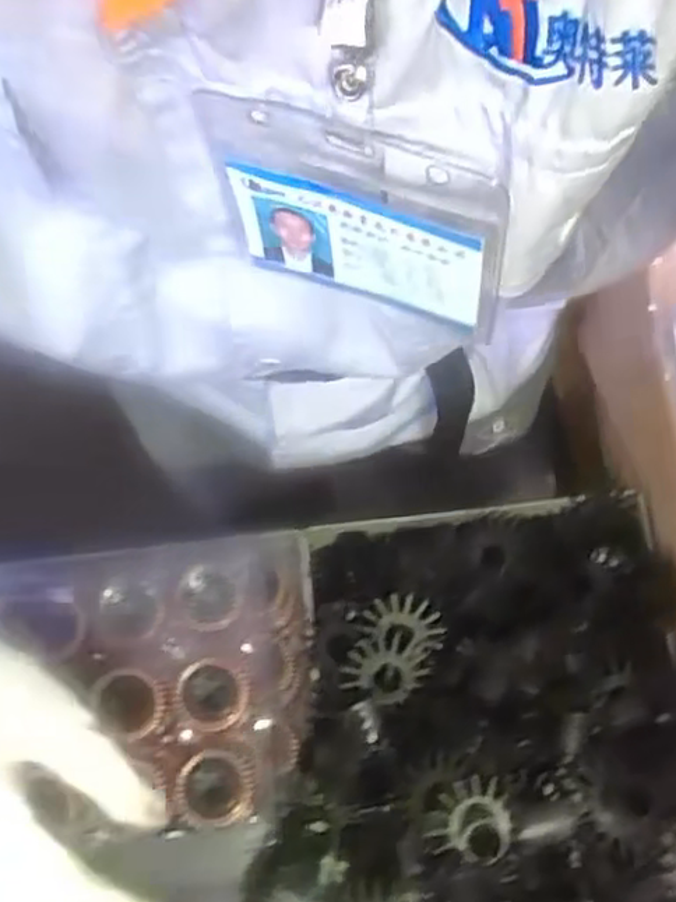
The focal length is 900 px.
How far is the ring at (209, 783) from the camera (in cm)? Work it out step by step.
Opposite edges: (214, 748), (214, 827)
Physical span ≈ 4.0 cm
Apparent span = 827 − 748 = 79 px
Depth = focal length × physical span ÷ apparent span = 900 × 4.0 ÷ 79 = 45.6 cm
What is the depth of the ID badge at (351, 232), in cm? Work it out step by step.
Opposite edges: (196, 111), (508, 219)
Physical span ≈ 10.9 cm
Apparent span = √((508 − 196)² + (219 − 111)²) = 330 px
Depth = focal length × physical span ÷ apparent span = 900 × 10.9 ÷ 330 = 29.7 cm
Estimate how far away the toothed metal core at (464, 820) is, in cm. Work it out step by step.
Opposite edges: (424, 822), (514, 822)
Physical span ≈ 4.3 cm
Apparent span = 514 − 424 = 90 px
Depth = focal length × physical span ÷ apparent span = 900 × 4.3 ÷ 90 = 43.0 cm
